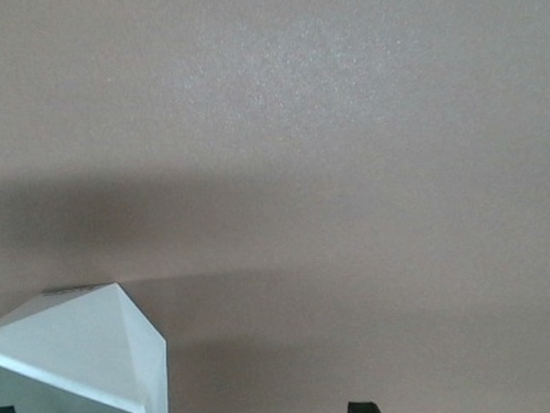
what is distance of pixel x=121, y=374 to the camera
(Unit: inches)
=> 6.0in
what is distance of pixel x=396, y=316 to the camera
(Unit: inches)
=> 9.2in
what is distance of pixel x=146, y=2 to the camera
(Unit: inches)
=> 8.2in
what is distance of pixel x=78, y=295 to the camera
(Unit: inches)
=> 8.2in
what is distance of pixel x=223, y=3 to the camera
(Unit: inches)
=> 8.3in
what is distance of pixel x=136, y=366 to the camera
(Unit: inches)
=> 6.4in
